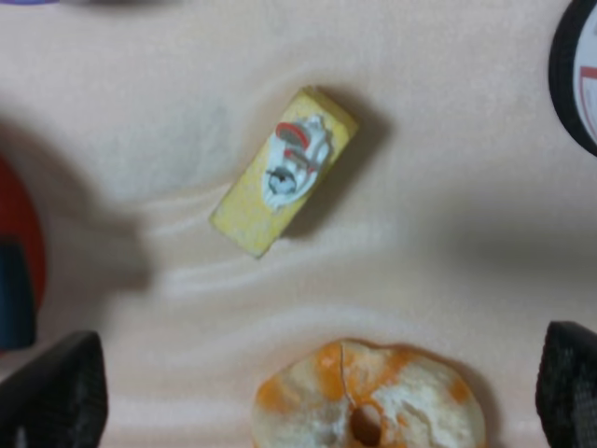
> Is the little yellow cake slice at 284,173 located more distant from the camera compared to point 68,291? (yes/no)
No.
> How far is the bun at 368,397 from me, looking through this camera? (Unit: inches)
Around 10 inches.
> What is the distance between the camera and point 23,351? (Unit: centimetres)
29 centimetres from the camera.
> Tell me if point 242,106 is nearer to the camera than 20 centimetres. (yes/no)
No.
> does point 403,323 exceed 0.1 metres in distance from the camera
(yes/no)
Yes.
